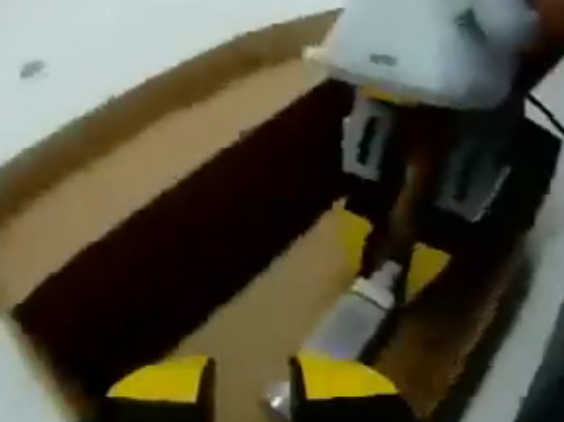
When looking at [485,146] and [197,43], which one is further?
[197,43]

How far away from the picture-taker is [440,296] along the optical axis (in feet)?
0.792

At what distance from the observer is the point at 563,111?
38.6 cm

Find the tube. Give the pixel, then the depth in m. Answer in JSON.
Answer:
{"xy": [352, 316], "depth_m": 0.221}

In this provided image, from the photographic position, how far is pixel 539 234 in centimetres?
28.4

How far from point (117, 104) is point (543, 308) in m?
0.368

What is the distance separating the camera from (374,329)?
21.5 cm

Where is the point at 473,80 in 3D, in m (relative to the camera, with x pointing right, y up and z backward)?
(0.060, 0.039, -0.113)

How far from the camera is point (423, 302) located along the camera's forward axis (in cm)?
24.2

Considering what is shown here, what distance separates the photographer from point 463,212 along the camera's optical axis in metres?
0.189

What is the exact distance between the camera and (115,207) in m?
0.273

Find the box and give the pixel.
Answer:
[133,199]

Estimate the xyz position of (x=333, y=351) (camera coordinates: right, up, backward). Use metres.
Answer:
(0.028, -0.074, -0.208)

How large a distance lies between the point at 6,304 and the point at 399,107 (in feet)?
0.718

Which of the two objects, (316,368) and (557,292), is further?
(557,292)

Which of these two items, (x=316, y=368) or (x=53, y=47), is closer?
(x=316, y=368)

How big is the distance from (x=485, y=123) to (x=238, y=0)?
1.562 ft

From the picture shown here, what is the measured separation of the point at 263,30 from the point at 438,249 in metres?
0.262

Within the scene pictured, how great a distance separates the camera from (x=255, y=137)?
225 millimetres
